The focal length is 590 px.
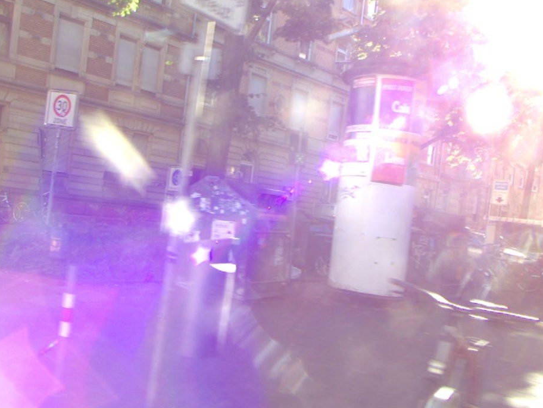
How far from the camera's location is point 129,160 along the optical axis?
81.4ft

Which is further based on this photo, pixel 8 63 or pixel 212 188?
pixel 8 63

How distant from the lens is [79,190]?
23.1 meters

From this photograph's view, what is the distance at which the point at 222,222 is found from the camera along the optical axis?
898cm

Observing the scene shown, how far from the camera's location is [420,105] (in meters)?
10.2

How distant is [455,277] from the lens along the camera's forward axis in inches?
470

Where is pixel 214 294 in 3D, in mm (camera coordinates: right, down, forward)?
(-336, 508, 3385)

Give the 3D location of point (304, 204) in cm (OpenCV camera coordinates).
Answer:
(182, 2, 3281)

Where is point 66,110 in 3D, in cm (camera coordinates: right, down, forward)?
(-360, -159, 1024)

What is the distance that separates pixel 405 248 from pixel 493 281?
5.30 metres

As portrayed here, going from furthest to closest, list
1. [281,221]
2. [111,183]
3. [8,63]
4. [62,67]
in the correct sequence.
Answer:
[111,183]
[62,67]
[8,63]
[281,221]

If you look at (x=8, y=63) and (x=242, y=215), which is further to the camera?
(x=8, y=63)

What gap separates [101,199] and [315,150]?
1346 centimetres

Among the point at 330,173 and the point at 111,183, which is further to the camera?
the point at 330,173

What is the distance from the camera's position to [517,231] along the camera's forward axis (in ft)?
80.8

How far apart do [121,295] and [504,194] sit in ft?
44.4

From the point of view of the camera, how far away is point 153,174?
2561 cm

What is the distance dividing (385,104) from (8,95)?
52.1 ft

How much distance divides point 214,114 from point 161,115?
14355 millimetres

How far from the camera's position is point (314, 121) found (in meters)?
33.0

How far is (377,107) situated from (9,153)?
1578 centimetres

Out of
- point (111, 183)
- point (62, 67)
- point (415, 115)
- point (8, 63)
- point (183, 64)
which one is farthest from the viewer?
point (111, 183)

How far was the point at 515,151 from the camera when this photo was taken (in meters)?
25.0
